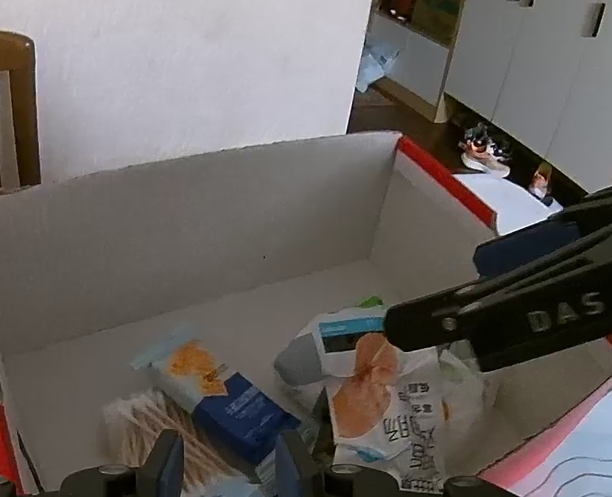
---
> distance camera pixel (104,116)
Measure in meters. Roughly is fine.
The scene depth at pixel (104,116) is 1.02 m.
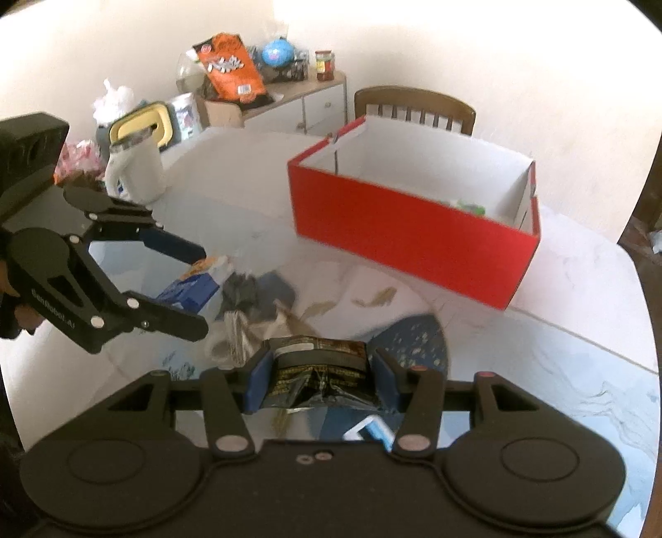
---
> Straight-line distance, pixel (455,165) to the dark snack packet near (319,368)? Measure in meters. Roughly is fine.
Between pixel (455,165) and the dark snack packet near (319,368), the distance is 0.42 m.
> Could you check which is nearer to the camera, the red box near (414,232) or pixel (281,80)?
Out of the red box near (414,232) and pixel (281,80), closest to the camera is the red box near (414,232).
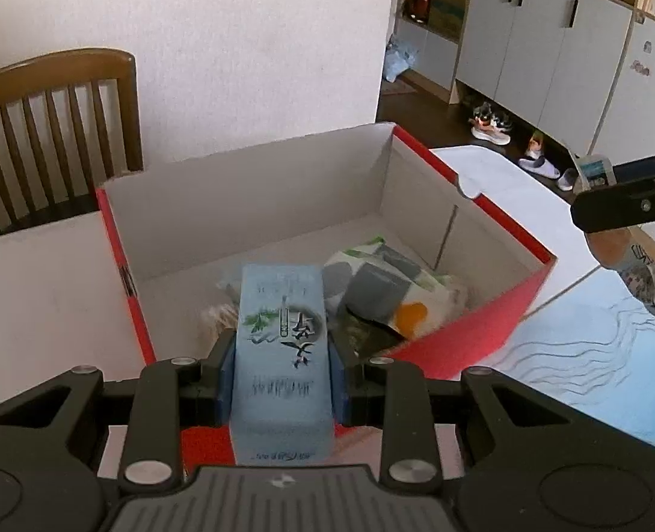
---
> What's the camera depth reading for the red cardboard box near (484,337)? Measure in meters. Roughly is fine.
Relative to the camera, the red cardboard box near (484,337) sits at a depth of 0.32 m.
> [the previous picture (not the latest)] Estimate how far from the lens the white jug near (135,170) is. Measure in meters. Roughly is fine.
The z-distance from the camera to the white jug near (135,170) is 0.46 m.
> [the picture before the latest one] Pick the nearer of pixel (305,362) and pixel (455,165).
Comparing how far pixel (305,362) and pixel (455,165) are from the camera, the nearer is pixel (305,362).
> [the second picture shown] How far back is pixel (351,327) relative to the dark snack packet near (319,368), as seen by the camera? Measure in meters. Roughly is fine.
Pixel (351,327) is more remote from the camera than the dark snack packet near (319,368) by 0.18 m.
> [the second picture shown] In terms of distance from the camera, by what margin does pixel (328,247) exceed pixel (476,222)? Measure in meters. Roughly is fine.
The distance from the camera to pixel (328,247) minus the distance to pixel (476,222) comes out to 0.14 m.
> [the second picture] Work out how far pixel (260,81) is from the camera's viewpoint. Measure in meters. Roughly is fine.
Measured from the camera, pixel (260,81) is 0.73 m away.
